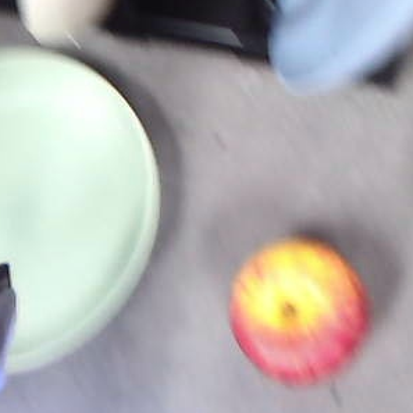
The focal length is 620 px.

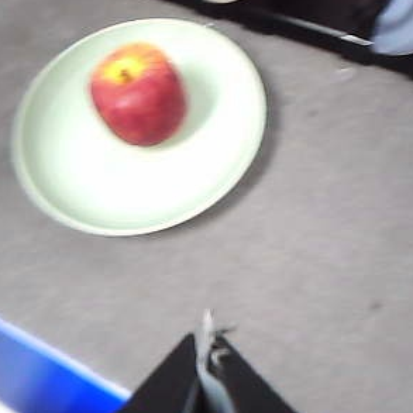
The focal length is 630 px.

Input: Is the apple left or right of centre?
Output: Left
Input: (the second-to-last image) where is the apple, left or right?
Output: Right
